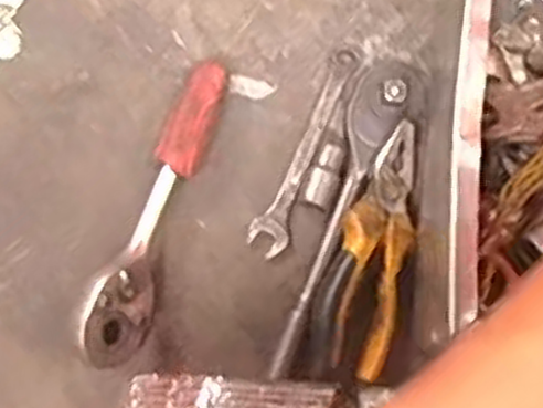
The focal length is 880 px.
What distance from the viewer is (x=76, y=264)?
1.829 ft

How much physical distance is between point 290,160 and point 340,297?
95mm

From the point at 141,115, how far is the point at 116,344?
148 millimetres

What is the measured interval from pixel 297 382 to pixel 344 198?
4.47 inches

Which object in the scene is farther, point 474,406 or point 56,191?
point 56,191

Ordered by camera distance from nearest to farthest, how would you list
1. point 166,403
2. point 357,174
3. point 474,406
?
point 474,406, point 166,403, point 357,174

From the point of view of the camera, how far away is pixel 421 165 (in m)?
0.553

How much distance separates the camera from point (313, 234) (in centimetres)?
55.6

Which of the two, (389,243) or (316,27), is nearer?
(389,243)

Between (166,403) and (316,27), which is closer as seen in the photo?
(166,403)

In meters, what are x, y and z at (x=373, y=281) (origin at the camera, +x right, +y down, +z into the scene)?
(0.060, 0.045, 0.532)

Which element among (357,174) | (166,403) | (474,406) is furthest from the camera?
(357,174)

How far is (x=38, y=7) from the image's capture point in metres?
0.582

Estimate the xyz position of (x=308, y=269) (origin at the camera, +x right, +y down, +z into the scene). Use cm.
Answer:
(2.3, 4.0, 55.6)

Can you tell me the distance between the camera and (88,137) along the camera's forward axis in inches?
22.34

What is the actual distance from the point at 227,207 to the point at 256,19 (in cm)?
12.8

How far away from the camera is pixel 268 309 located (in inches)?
21.86

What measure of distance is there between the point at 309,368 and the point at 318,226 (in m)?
0.089

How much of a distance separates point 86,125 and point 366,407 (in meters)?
0.246

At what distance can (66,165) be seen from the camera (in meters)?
0.564

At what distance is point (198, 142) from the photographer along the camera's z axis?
21.30 inches

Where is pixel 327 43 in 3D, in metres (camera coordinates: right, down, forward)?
(0.037, -0.106, 0.582)

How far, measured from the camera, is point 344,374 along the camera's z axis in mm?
520
